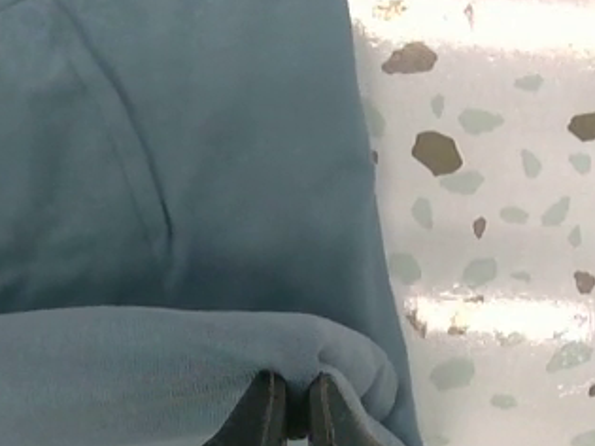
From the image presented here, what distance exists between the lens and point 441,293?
0.316m

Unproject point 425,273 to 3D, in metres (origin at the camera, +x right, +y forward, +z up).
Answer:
(0.054, 0.314, -0.022)

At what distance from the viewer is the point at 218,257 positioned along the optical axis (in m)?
0.306

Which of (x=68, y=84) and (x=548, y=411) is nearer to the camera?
(x=68, y=84)

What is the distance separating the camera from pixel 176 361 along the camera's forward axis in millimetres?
151

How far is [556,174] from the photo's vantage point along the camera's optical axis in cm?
30.4

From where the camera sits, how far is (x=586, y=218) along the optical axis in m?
0.307

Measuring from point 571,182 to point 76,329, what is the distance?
0.221 m

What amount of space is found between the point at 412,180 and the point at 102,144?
4.94 inches

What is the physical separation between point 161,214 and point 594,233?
17.9cm

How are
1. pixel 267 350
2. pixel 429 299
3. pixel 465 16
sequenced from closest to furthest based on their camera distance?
pixel 267 350 < pixel 465 16 < pixel 429 299

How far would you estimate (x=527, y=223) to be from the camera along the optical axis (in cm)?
30.8

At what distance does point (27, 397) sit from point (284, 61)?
16.8 centimetres

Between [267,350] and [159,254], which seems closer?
[267,350]

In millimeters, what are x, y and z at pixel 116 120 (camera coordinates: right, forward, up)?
(-71, 299, 40)

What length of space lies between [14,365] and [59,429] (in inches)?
1.03

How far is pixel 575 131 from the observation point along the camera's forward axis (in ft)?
0.983

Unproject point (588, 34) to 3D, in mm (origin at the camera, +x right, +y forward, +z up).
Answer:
(112, 292, 72)

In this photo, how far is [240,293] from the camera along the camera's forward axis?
0.307 meters

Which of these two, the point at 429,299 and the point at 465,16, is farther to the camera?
the point at 429,299

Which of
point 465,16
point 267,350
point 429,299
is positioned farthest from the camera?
point 429,299

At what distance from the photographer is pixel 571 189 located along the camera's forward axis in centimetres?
30.5

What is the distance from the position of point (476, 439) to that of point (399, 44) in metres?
0.176
